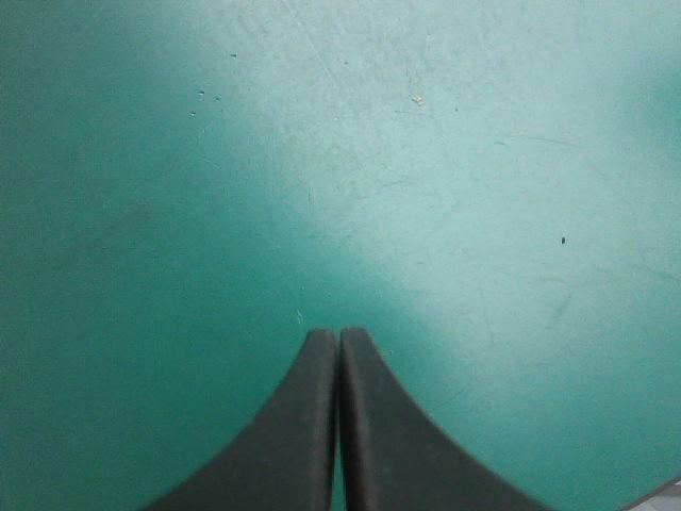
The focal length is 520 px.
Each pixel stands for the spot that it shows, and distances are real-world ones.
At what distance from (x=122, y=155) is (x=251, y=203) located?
8.3 cm

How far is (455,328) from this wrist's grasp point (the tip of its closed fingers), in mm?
180

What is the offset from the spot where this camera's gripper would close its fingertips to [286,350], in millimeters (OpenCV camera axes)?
(-29, 36, 174)

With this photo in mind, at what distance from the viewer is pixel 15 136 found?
322 millimetres

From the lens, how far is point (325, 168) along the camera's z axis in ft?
0.994

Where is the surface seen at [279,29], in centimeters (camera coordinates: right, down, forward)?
(-3.4, -11.9, 31.5)

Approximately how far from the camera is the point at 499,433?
0.914 feet

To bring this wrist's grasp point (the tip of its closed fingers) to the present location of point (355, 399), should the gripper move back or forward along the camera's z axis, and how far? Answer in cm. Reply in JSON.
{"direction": "back", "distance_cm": 3.4}

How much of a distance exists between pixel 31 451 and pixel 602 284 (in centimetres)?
32.9

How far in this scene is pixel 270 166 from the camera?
0.306 metres

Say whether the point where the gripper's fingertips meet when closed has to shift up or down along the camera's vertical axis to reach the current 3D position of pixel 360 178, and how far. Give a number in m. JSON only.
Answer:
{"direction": "up", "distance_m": 0.061}

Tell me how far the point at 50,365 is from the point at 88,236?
7.6 cm

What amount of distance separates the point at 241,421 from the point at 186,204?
12.6 centimetres

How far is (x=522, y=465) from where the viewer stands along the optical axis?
10.87 inches

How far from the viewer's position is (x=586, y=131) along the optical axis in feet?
0.957

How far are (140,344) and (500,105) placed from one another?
0.244 m

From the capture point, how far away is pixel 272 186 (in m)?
0.305

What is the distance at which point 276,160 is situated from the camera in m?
0.306

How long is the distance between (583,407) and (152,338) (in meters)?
0.236

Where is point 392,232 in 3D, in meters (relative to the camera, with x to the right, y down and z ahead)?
(0.031, 0.002, 0.295)

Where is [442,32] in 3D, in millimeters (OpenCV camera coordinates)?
(61, -114, 305)

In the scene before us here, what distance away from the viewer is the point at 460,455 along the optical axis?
71 millimetres
